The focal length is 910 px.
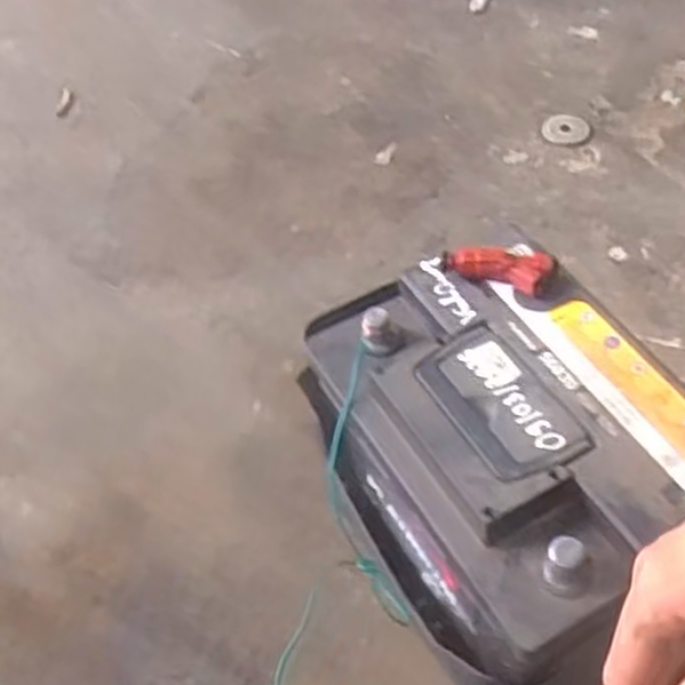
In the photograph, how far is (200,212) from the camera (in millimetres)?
925

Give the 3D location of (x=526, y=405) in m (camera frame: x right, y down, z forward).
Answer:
(0.100, 0.034, 0.479)

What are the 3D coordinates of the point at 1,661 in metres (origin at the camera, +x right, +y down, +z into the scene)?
(-0.223, 0.212, 0.625)

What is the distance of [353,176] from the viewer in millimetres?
935

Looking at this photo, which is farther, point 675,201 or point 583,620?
point 675,201

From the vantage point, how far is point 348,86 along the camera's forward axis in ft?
3.457

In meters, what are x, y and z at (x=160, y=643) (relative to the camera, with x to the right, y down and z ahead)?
(-0.120, 0.202, 0.619)

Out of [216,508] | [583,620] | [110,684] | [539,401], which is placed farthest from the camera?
[216,508]

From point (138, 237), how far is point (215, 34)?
361 millimetres

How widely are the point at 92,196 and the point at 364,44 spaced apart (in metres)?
0.365

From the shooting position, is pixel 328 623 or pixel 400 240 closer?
pixel 328 623

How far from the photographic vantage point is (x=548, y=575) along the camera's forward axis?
431 mm

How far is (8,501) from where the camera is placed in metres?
0.709

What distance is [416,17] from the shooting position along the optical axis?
111.7 cm

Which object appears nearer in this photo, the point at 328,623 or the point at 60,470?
the point at 328,623

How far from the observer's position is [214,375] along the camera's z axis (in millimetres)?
772

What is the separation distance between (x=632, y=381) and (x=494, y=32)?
74.0 cm

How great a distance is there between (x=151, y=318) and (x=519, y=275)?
1.330 ft

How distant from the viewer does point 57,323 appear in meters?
0.840

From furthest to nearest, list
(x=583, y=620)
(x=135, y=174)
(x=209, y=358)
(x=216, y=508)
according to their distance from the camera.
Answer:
(x=135, y=174)
(x=209, y=358)
(x=216, y=508)
(x=583, y=620)

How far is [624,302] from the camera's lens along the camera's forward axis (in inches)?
30.43

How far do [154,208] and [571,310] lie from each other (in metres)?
0.531

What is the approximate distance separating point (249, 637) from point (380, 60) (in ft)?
2.313
